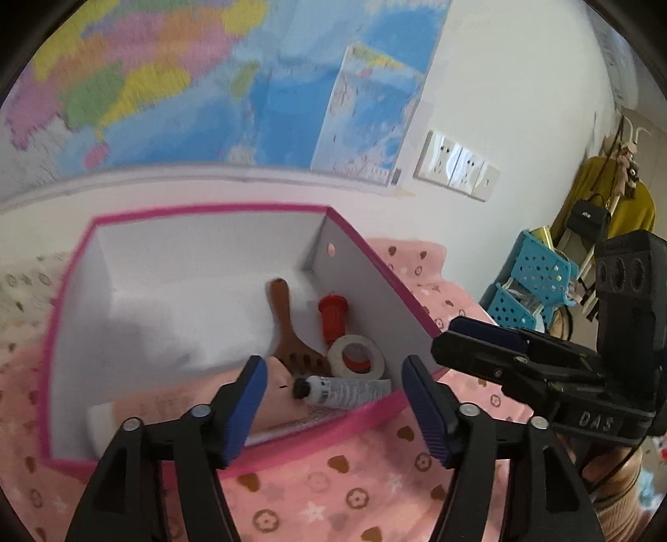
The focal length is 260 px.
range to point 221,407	7.5 cm.
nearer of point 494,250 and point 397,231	Point 397,231.
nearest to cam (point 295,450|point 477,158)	Point 295,450.
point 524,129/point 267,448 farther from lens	Point 524,129.
